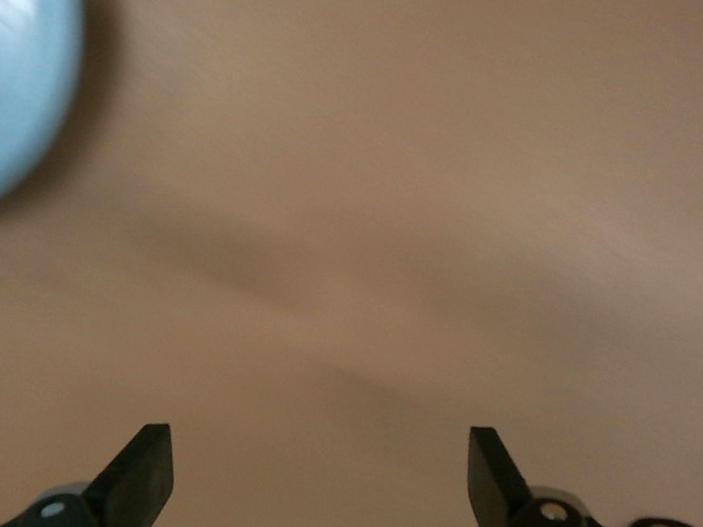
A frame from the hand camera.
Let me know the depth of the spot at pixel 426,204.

25.4 cm

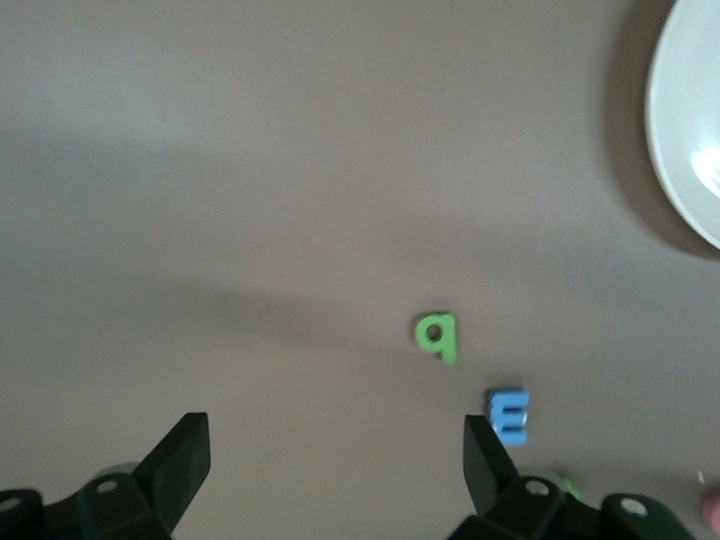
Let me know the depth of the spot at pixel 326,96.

24.6 cm

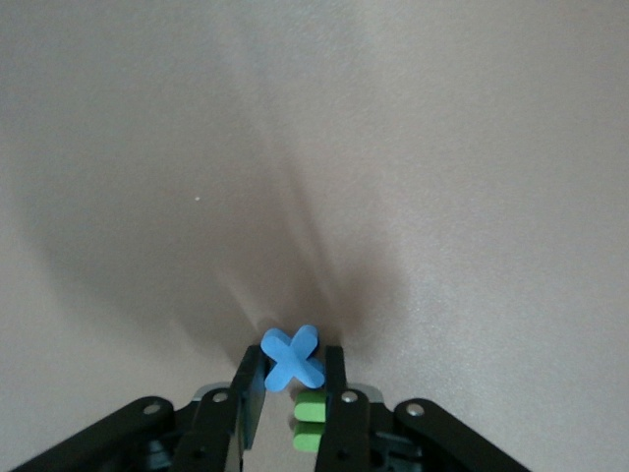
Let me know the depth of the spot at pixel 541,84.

13.3 cm

